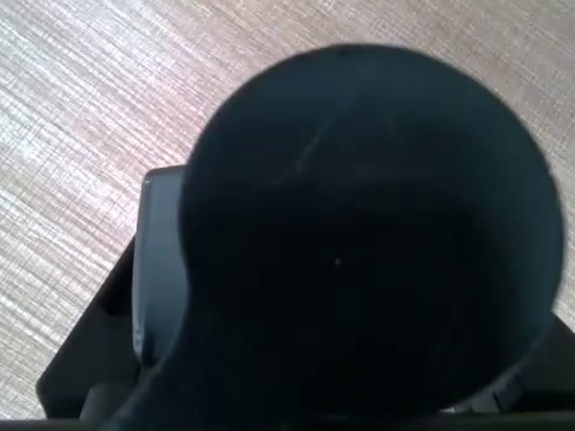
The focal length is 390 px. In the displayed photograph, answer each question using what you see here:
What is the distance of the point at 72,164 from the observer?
169mm

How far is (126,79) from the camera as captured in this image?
17.7cm

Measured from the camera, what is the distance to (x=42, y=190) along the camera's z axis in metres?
0.166

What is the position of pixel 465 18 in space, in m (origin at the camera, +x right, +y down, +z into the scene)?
(0.093, -0.103, 0.210)

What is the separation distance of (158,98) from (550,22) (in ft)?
0.691

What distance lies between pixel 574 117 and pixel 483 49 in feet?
0.196

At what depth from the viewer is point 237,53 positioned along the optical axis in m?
0.187

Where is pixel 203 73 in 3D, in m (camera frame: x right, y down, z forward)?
(-0.040, -0.068, 0.183)

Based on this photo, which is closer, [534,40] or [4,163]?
[4,163]

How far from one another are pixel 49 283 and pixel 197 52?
0.412 ft

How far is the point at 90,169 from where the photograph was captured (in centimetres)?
17.0

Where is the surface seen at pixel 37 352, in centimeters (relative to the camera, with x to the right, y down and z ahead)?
(-10.7, 5.9, 16.0)

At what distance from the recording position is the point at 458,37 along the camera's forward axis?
208 millimetres

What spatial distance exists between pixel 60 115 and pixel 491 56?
0.216m

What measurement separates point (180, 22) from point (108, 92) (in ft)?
0.160

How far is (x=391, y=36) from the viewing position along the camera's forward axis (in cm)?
20.2

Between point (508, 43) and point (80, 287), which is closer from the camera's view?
point (80, 287)

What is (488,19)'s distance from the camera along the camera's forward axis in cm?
21.2

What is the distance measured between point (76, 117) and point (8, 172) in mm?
38

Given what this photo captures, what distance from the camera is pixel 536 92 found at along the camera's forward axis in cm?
21.2
